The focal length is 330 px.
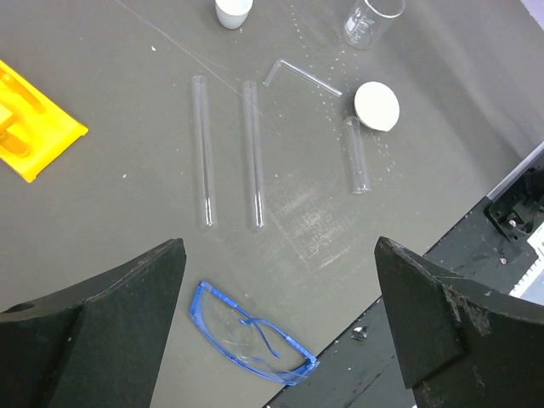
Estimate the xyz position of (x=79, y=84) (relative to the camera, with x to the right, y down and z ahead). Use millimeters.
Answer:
(-219, -133, 365)

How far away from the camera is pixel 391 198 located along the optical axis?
0.43 meters

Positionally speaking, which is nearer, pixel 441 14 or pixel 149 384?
pixel 149 384

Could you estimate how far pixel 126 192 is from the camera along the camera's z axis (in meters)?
0.35

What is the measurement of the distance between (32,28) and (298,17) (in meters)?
0.32

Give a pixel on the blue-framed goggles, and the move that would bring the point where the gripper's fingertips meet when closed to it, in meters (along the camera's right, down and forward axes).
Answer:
[251, 333], offset (-0.028, 0.120, 0.207)

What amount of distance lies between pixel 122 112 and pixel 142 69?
0.06m

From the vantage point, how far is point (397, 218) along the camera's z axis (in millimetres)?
427

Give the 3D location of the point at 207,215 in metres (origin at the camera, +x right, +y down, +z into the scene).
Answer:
(-0.076, 0.012, 0.370)

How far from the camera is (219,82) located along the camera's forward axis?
0.41m

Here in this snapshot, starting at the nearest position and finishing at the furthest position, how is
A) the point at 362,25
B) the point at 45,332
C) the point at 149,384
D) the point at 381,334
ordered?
the point at 45,332, the point at 149,384, the point at 381,334, the point at 362,25

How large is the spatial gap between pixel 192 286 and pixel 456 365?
30.6 centimetres

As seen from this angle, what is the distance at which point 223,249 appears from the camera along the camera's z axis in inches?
14.45

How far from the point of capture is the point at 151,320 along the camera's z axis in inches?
4.44

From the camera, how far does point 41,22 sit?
0.37m

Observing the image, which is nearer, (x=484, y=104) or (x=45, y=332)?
(x=45, y=332)

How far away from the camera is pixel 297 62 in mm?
437

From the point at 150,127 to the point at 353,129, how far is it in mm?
251
